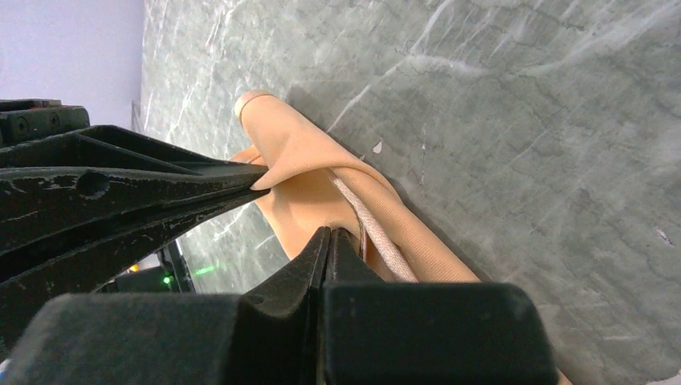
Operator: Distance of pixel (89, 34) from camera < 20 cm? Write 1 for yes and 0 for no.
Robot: 0
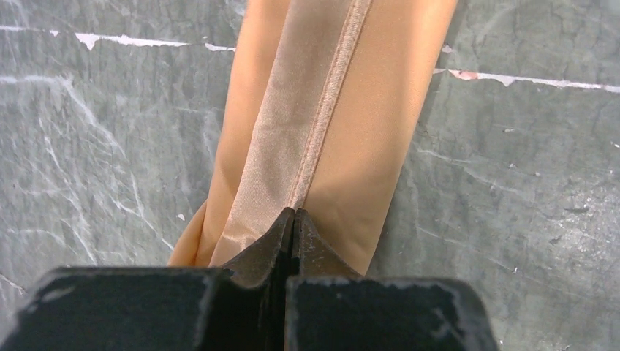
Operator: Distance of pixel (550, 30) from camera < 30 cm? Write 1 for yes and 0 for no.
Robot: 1
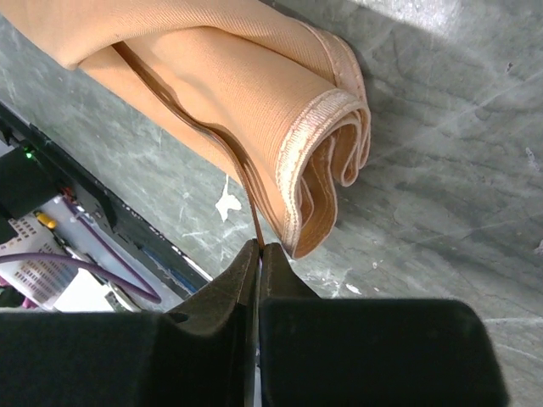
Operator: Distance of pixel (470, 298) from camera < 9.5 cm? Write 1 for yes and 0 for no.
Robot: 0
